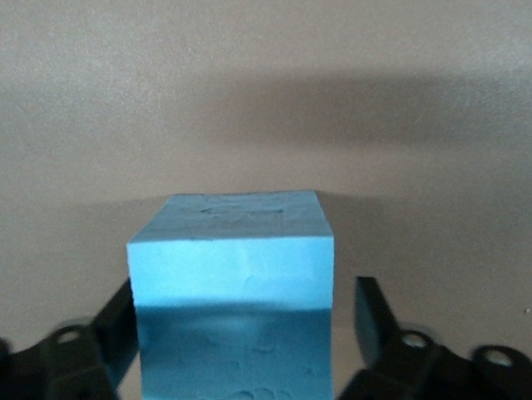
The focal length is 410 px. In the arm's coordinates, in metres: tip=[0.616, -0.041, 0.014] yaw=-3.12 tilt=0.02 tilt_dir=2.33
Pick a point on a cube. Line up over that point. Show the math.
Cube: at (231, 306)
Going straight down, the gripper lands at: (253, 305)
Gap right in the picture: about -0.003 m
Gap up in the picture: about 0.024 m
Picture right, in the arm's axes = (cos(yaw), sin(yaw)) = (cos(-3.12), sin(-3.12)) = (-1.000, -0.022)
Picture up, in the arm's axes = (-sin(yaw), cos(yaw)) = (0.022, -1.000)
Move = gap right * picture right + gap up * picture up = -0.003 * (-1.000, -0.022) + 0.024 * (0.022, -1.000) = (0.004, -0.024) m
New position = tip + move = (0.616, -0.041) + (0.004, -0.024) = (0.620, -0.065) m
Length of the move = sqrt(0.004^2 + (-0.024)^2) = 0.024 m
Already lined up (within 0.02 m)? 0.024 >= 0.02, so no
